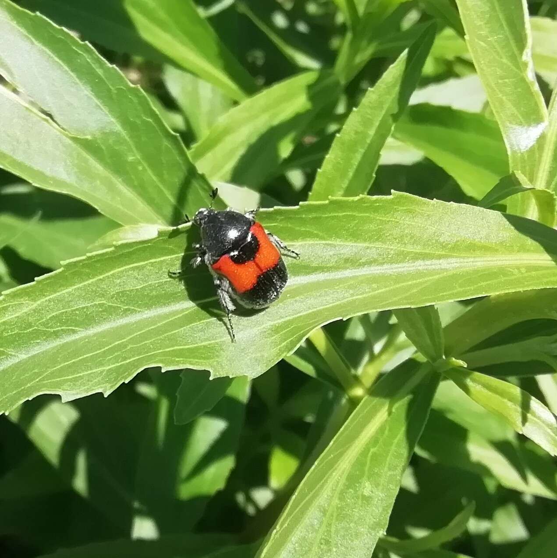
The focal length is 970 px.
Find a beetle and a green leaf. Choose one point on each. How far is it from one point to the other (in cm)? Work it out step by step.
Beetle: pixel (240, 259), depth ≈ 10.4 cm
Green leaf: pixel (371, 126), depth ≈ 10.2 cm
Difference in the image plane ≈ 2.0 cm
Depth difference = 10.4 − 10.2 = 0.2 cm
Total distance = √(difference in the image plane² + depth difference²) = √(2.0² + 0.2²) = 2.0 cm
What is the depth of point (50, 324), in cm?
8.5
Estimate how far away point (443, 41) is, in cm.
13.1
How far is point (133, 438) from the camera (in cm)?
13.2
